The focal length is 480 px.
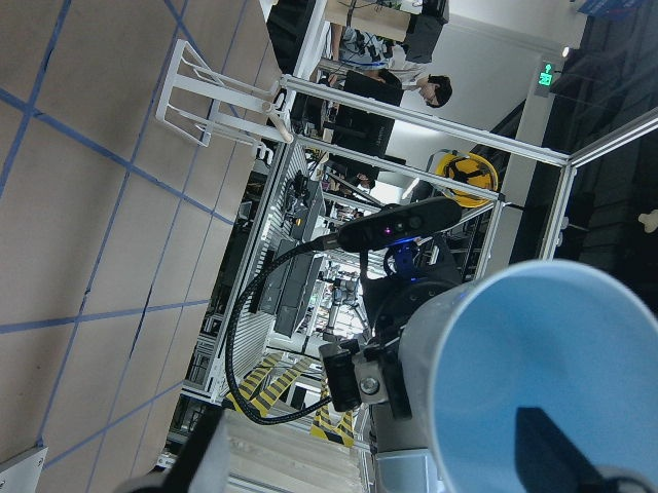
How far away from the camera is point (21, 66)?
1.504 feet

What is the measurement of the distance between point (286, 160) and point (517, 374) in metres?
1.833

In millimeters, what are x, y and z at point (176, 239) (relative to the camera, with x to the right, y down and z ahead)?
(-327, -18, 1001)

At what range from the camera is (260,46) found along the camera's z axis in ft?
3.846

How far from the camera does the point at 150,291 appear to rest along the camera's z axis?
3.127ft

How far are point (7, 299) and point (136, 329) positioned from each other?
0.411m

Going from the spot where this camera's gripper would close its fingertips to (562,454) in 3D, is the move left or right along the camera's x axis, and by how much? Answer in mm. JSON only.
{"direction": "right", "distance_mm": 44}

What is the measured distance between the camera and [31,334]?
1.987ft

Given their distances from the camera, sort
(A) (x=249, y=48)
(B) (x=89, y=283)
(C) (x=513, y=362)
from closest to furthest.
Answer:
(C) (x=513, y=362)
(B) (x=89, y=283)
(A) (x=249, y=48)

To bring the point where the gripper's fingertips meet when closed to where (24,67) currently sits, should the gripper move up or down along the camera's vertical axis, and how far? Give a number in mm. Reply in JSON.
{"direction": "up", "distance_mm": 235}

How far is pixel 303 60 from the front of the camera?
2148 millimetres

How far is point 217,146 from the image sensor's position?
42.57 inches

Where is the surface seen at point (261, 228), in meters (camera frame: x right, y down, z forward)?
(-0.283, -0.080, 1.921)

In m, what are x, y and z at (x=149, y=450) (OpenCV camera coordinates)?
(-0.486, 0.540, 1.271)

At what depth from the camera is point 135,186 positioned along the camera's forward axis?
0.759 m

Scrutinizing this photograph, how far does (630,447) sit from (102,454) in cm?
102.8

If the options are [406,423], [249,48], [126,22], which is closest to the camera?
[406,423]

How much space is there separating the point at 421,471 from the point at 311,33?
6.968 feet

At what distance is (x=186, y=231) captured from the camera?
105.0cm

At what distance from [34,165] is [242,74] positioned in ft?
2.212

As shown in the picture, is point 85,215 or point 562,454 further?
point 85,215

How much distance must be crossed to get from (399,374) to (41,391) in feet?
2.107

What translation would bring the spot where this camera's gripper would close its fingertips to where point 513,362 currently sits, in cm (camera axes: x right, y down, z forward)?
(6.8, -0.7, 5.2)

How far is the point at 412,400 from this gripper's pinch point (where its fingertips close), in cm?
3.8

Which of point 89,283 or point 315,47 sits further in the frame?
point 315,47

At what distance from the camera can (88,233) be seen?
2.192ft

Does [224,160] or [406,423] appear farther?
[224,160]
